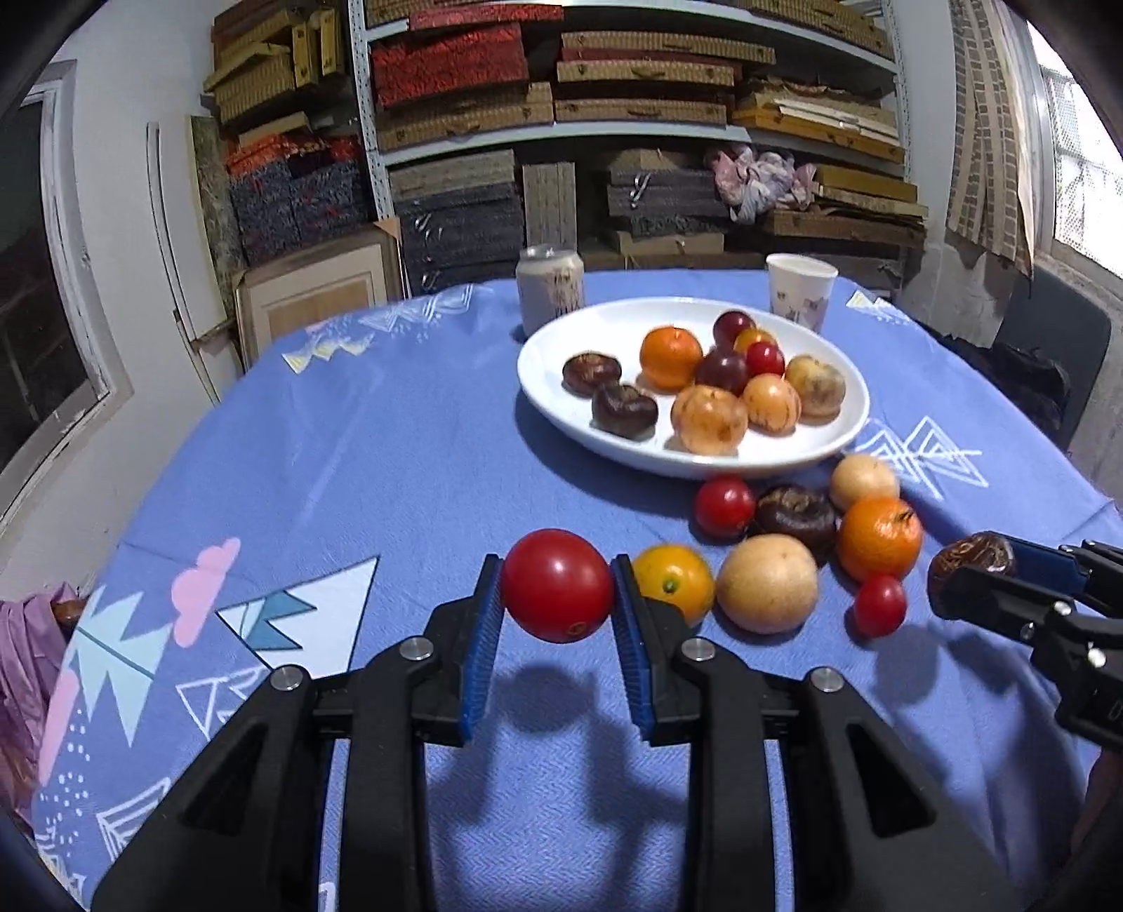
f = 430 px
- I want the one farther from the camera, the red tomato or the paper cup.
- Given the red tomato and the paper cup, the farther one from the lens is the paper cup.
- Of the two, the orange and the drink can, which is closest to the camera?
- Between the orange and the drink can, the one closer to the camera is the orange.
- Not the length, the width: how wide is the red tomato?
- The estimated width of the red tomato is 30 mm.
